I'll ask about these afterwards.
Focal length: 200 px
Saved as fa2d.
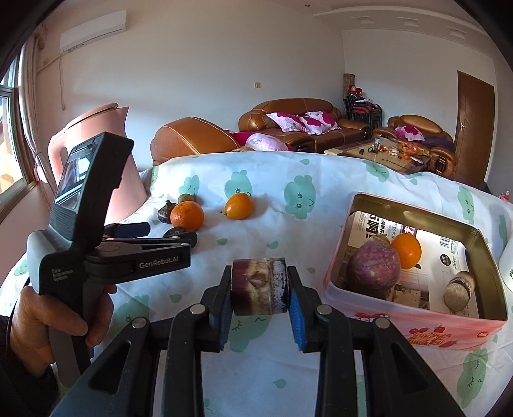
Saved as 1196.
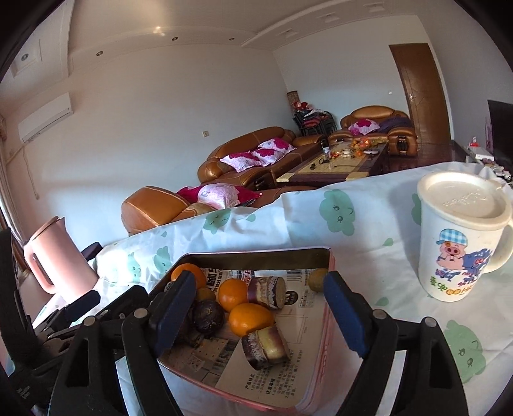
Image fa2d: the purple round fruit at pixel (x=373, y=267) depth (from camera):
129 mm
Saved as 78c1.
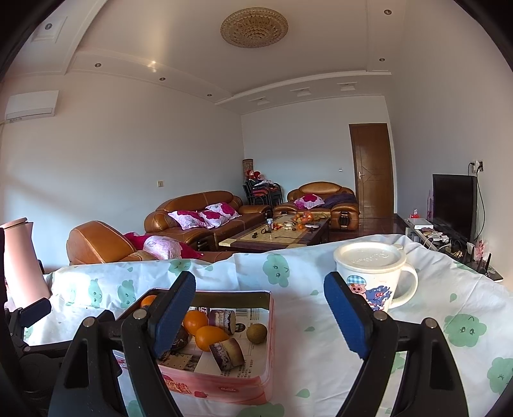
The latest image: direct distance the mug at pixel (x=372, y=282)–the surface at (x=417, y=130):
3284 mm
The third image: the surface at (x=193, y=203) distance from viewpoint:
2968 mm
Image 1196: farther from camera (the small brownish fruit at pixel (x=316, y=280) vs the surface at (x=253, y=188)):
the surface at (x=253, y=188)
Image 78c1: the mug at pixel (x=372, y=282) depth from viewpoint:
184 mm
